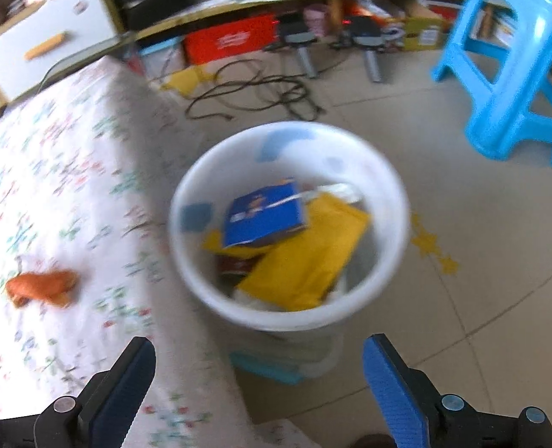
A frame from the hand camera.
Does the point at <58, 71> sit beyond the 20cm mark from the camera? Yes
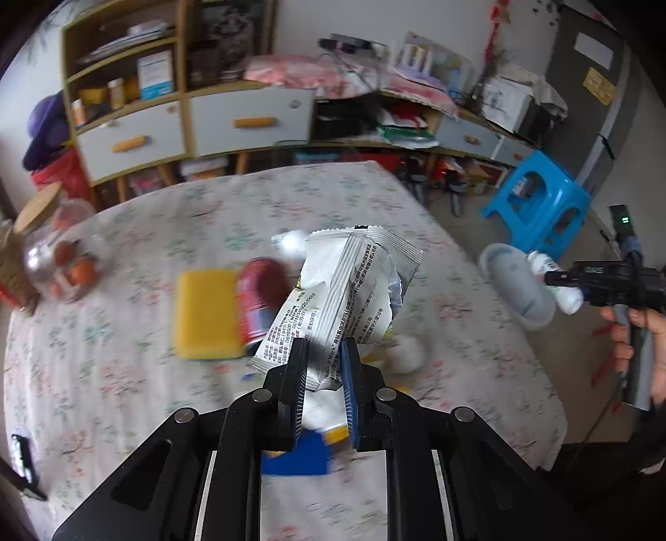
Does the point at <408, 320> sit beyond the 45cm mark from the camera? No
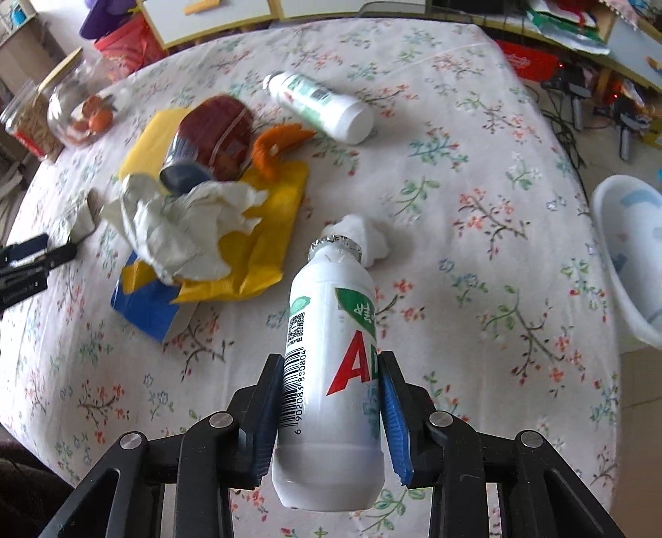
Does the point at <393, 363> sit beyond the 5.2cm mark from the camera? Yes
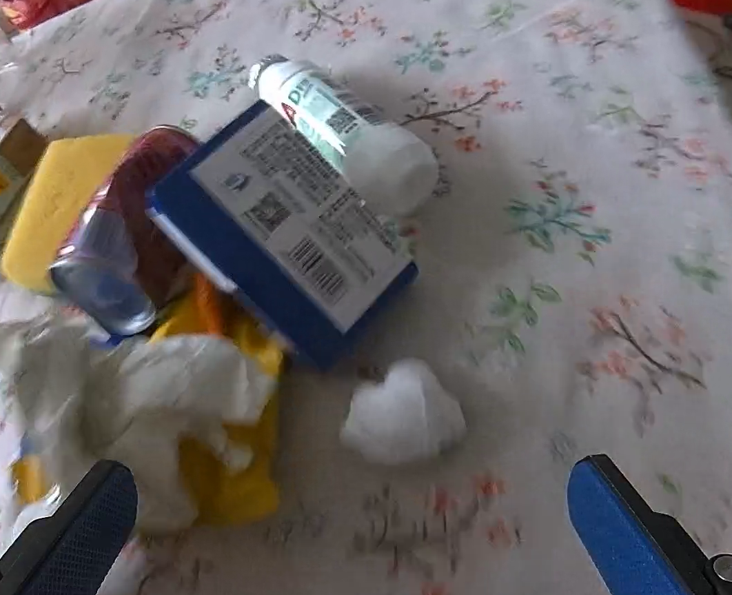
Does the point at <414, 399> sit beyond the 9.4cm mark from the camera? Yes
